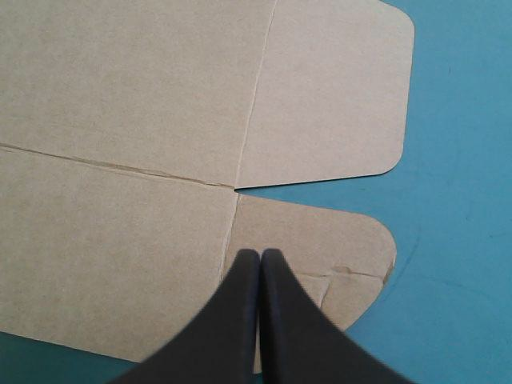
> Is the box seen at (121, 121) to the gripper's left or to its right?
left
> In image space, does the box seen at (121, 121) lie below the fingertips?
no
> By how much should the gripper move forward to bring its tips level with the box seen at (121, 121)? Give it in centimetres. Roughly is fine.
15 centimetres
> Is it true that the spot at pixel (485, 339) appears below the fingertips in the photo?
yes
